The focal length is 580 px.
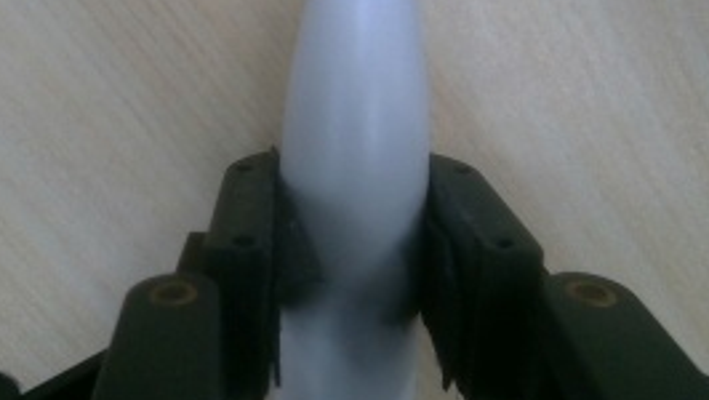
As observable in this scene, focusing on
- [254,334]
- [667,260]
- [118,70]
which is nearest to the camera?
[254,334]

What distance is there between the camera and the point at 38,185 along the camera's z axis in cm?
10.5

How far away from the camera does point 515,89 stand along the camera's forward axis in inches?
4.31

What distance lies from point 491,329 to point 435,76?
4.9 centimetres

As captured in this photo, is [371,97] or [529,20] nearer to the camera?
[371,97]

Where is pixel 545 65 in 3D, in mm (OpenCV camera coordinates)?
(35, -25, 109)

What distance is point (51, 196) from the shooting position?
10.6 centimetres

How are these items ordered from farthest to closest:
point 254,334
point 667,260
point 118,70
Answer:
1. point 667,260
2. point 118,70
3. point 254,334

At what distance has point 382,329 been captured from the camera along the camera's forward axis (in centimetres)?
9.1

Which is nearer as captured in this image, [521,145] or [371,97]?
[371,97]

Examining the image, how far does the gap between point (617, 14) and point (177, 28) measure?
0.079 m

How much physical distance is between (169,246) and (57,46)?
4.3 cm

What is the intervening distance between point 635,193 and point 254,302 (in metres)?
0.083

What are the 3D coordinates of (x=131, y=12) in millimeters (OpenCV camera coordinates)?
(-39, -33, 96)

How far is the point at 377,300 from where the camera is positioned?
0.294 ft

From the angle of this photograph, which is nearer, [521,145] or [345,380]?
[345,380]

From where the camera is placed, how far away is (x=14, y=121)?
0.101 meters

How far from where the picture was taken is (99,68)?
0.325 ft

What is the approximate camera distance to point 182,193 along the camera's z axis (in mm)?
109

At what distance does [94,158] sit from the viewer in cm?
10.5

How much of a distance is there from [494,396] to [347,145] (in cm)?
3.9

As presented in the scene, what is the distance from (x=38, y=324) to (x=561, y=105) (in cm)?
11.3

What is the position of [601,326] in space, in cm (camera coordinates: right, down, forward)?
(2.7, 1.4, 6.9)
